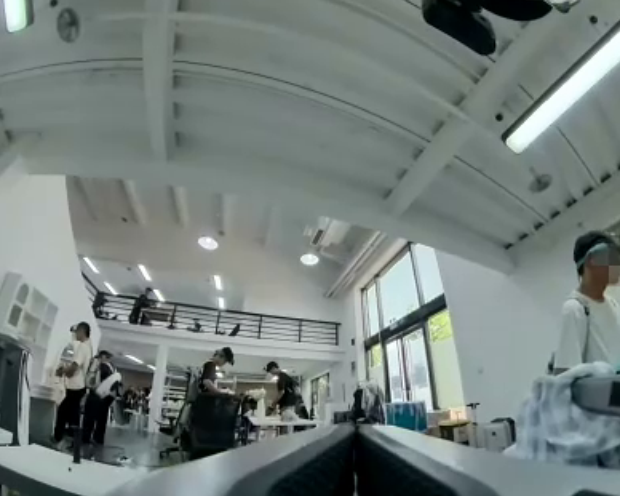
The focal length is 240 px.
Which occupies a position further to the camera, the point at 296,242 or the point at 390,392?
the point at 296,242

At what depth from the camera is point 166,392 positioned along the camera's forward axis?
18.202ft

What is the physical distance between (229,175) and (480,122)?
1.85 meters

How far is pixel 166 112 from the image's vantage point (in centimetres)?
158.3

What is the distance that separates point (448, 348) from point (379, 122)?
12.931 ft

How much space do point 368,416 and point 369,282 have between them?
3962mm

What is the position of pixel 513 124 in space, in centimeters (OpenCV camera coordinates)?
(125.2, -89.1, 120.7)

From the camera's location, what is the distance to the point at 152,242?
718.3 centimetres

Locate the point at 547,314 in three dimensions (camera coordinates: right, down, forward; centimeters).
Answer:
(275.4, 63.6, 192.3)

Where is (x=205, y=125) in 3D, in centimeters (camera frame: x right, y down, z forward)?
(-79.3, -93.5, 177.6)

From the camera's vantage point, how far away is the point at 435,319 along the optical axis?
4213 millimetres

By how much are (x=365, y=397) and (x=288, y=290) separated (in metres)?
4.02

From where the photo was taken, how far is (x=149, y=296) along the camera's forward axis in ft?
22.56

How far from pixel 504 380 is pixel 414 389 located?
243.3 cm

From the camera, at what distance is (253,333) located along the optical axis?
6891mm

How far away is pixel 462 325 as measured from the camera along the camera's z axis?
3.16 metres

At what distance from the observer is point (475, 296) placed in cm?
306.7

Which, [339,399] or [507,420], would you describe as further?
[339,399]

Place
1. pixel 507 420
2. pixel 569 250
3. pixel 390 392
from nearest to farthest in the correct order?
pixel 507 420, pixel 569 250, pixel 390 392

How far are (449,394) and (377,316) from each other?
320.6 cm

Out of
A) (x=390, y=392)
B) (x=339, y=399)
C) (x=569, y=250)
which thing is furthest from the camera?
(x=339, y=399)

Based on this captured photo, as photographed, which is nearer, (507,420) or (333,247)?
(507,420)

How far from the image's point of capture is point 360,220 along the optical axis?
215.3 cm
